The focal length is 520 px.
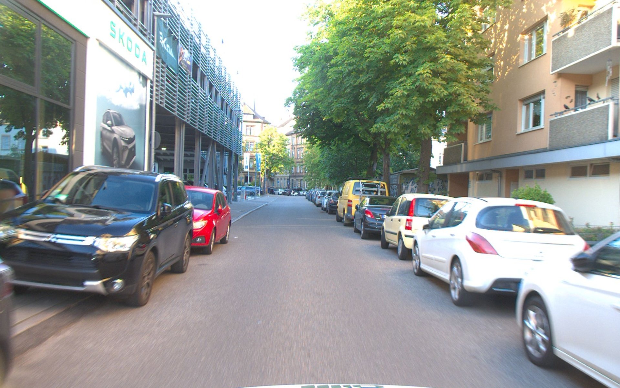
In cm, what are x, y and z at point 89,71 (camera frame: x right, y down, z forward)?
(-569, -287, 1317)

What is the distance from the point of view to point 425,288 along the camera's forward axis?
27.4ft

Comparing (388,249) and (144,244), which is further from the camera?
(388,249)

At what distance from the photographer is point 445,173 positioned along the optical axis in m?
33.8

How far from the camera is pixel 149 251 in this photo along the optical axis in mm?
6316

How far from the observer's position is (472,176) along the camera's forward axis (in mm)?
28517

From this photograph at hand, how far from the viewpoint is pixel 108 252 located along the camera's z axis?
588 centimetres

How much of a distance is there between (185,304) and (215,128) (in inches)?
1191

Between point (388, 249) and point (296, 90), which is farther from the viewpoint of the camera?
point (296, 90)

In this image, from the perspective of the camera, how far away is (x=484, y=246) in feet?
22.3

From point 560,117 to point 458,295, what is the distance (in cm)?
1348

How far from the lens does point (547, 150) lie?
18574 mm

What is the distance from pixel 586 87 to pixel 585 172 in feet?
11.8

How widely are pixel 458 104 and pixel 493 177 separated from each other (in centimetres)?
924

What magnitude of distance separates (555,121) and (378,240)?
312 inches

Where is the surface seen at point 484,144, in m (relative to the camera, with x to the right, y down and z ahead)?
(8.64, -2.24, 26.53)

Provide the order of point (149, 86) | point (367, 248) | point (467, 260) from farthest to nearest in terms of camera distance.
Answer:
1. point (149, 86)
2. point (367, 248)
3. point (467, 260)

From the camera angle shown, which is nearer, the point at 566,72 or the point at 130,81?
the point at 130,81

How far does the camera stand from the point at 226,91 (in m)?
39.0

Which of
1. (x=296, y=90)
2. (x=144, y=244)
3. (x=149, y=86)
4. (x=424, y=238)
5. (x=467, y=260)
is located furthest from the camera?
(x=296, y=90)

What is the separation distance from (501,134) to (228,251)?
16.5 meters

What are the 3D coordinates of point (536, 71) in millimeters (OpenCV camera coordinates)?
(8939, -4577, 21060)

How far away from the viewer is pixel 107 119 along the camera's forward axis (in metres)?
14.4
